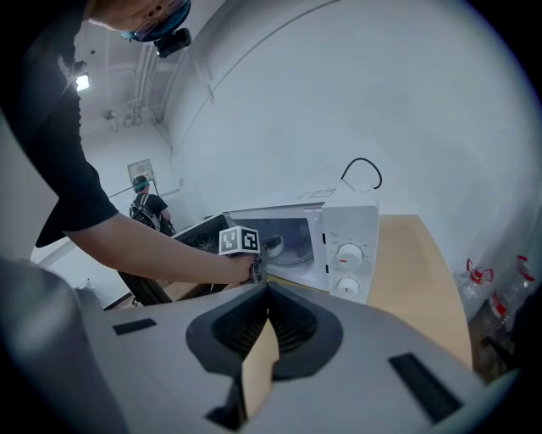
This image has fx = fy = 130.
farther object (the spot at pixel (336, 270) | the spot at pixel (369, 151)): The spot at pixel (369, 151)
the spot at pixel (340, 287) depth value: 0.193 m
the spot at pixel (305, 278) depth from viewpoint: 0.306 m
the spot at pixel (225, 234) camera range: 0.306 m
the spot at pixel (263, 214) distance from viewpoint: 0.305 m
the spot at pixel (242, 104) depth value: 0.752 m
